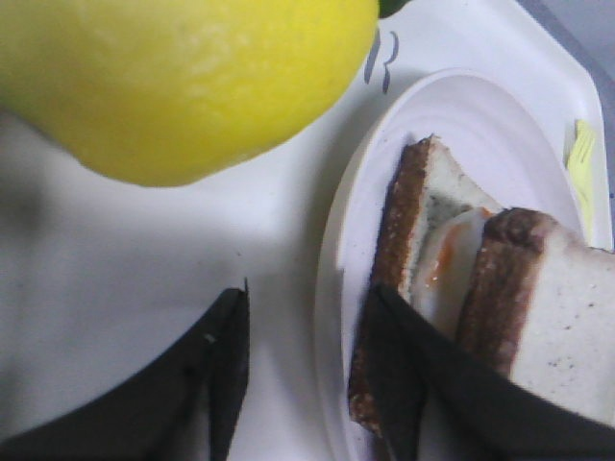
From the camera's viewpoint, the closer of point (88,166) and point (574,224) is point (88,166).
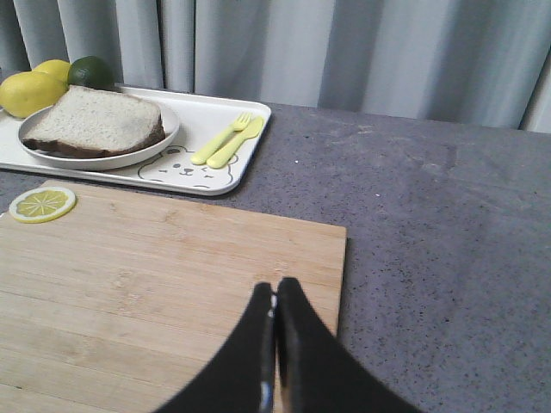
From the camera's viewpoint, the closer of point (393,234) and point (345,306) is point (345,306).
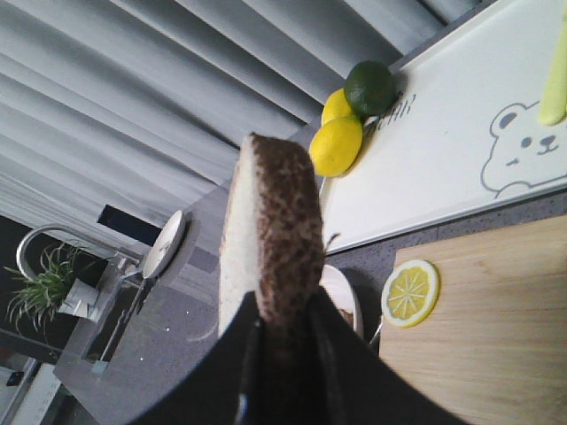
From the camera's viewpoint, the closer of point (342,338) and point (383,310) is point (342,338).
